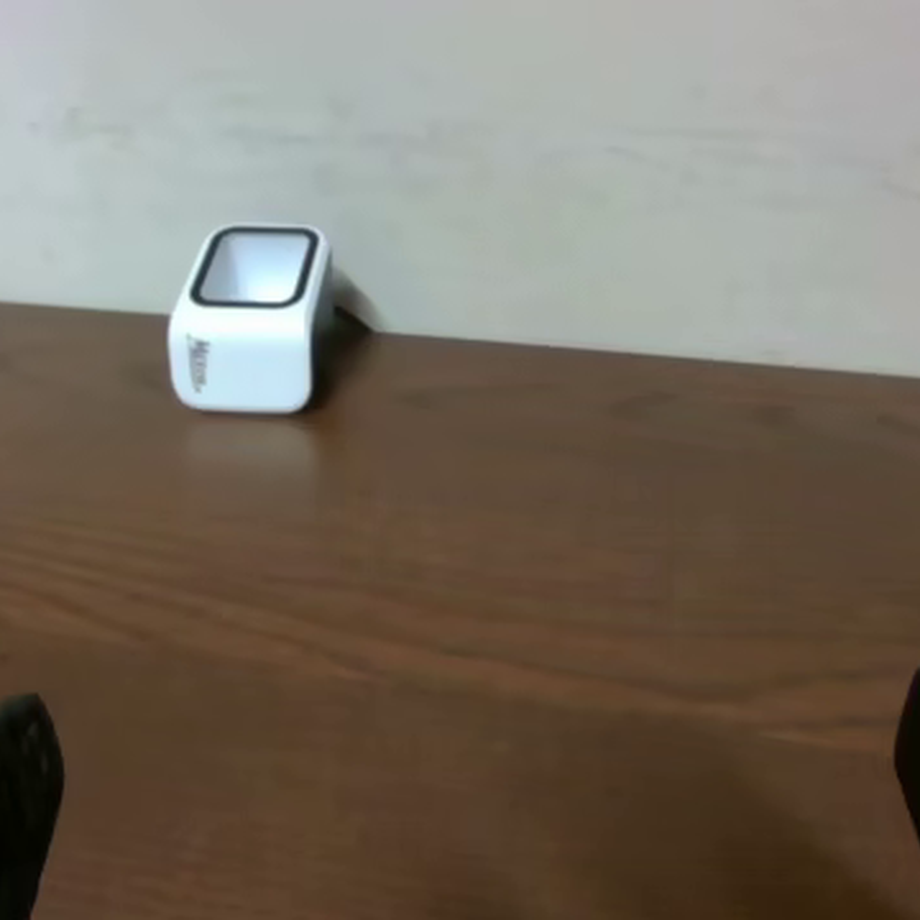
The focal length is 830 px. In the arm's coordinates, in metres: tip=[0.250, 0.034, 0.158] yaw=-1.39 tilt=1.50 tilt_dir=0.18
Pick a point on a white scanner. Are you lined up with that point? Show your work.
White scanner: pixel (256, 318)
Spot straight below the gripper: below the image
Offset right in the image ≈ -0.119 m
Offset up in the image ≈ 0.388 m
Image right, in the arm's axes = (cos(yaw), sin(yaw)) = (cos(-1.39), sin(-1.39)) = (0.180, -0.984)
Image up, in the arm's axes = (-sin(yaw), cos(yaw)) = (0.984, 0.180)
Move = offset right × image right + offset up × image up = -0.119 × (0.180, -0.984) + 0.388 × (0.984, 0.180) = (0.360, 0.187) m
Target = tip + move = (0.250, 0.034) + (0.360, 0.187) = (0.610, 0.221) m
Length of the move = √(0.360² + 0.187²) = 0.406 m
Lined up (within 0.02 m)? 0.406 ≥ 0.02, so no
